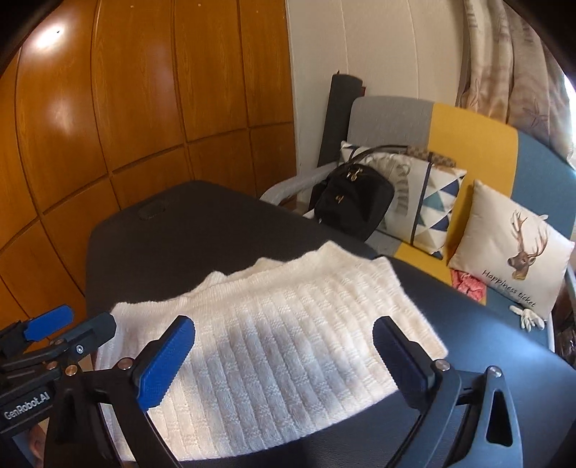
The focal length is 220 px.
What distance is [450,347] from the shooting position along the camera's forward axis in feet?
0.77

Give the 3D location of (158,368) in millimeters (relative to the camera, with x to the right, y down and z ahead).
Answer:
(-51, 48, 72)

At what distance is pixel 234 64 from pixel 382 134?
783 mm

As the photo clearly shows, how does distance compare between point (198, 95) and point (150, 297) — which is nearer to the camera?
point (150, 297)

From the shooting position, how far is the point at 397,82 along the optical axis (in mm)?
704

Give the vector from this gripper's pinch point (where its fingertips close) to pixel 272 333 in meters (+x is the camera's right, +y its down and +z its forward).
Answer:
(-0.014, 0.065, 0.136)

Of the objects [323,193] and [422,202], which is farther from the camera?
[323,193]

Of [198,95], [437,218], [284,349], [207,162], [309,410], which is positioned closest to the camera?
[309,410]

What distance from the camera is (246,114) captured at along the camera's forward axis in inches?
39.43

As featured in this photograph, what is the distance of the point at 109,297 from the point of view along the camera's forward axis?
369 millimetres

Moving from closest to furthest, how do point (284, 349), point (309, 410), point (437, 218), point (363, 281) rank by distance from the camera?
point (309, 410) → point (284, 349) → point (363, 281) → point (437, 218)

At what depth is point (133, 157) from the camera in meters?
0.71

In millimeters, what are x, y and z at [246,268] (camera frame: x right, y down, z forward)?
(-67, 32, 404)

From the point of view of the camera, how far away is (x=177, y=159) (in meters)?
0.87

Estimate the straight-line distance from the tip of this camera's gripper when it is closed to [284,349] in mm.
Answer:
139

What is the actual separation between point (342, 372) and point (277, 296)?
0.467ft

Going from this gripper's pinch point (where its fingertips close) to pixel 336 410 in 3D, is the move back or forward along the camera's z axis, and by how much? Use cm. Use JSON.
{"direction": "forward", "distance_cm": 5.6}

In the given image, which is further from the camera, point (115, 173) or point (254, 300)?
point (115, 173)

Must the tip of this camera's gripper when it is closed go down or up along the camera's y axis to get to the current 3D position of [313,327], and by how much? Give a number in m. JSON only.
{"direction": "down", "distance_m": 0.058}

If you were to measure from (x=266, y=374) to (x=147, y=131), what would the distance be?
97.0cm

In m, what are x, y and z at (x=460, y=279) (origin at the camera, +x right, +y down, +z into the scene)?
(0.571, 0.091, 0.549)

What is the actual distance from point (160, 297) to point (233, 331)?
0.19 meters

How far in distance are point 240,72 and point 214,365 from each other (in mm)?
1209

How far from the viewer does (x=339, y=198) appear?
0.74 meters

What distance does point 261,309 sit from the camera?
0.988 ft

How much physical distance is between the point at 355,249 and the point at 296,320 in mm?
220

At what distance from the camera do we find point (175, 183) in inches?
35.78
